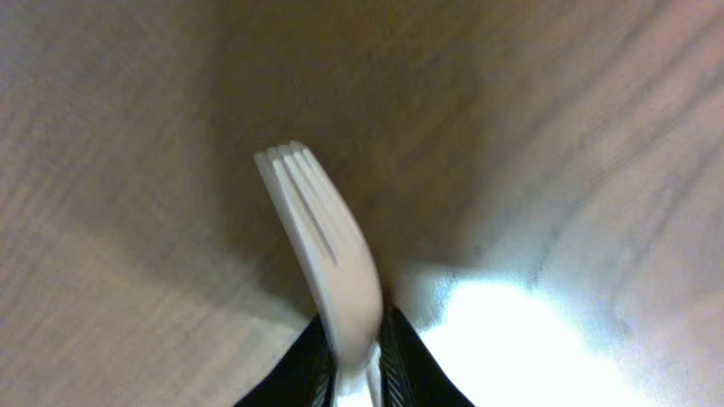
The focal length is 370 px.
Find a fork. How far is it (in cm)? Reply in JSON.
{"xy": [330, 247], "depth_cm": 8.5}
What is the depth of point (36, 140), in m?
0.089
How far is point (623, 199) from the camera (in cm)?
7.8
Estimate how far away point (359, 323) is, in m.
0.088
